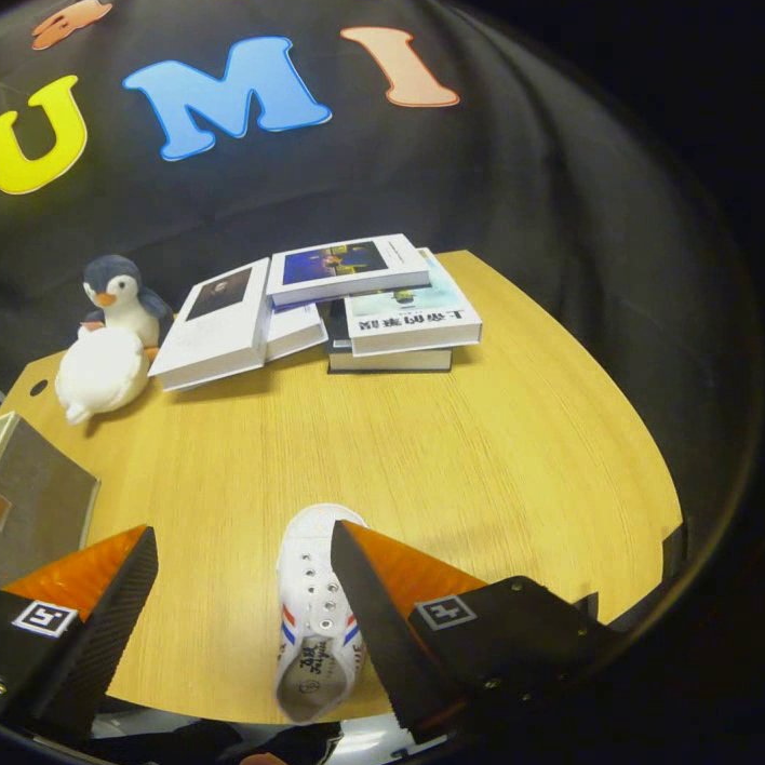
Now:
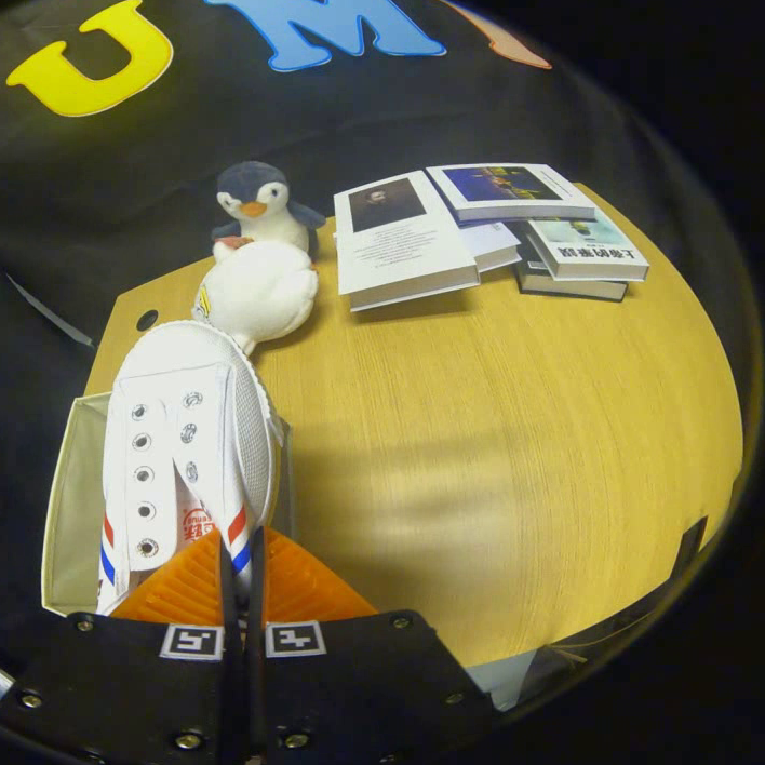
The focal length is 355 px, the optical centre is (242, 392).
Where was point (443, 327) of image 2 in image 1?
[240, 407]
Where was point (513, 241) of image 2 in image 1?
[314, 321]
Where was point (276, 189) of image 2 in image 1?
[123, 282]
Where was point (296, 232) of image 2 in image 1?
[143, 319]
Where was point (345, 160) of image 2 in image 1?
[220, 251]
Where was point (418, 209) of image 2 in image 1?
[239, 297]
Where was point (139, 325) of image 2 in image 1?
[32, 391]
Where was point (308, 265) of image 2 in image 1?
[139, 350]
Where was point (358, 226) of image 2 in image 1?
[191, 315]
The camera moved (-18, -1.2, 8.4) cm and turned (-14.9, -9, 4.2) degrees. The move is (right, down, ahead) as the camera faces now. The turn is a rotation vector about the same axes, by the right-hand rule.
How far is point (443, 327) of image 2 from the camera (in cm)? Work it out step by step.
Same point in image 1: (240, 407)
Lens distortion: too large to triangulate
Estimated depth: about 38.0 cm
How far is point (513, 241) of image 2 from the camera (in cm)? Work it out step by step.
Same point in image 1: (314, 321)
Lens distortion: too large to triangulate
Estimated depth: about 30.4 cm
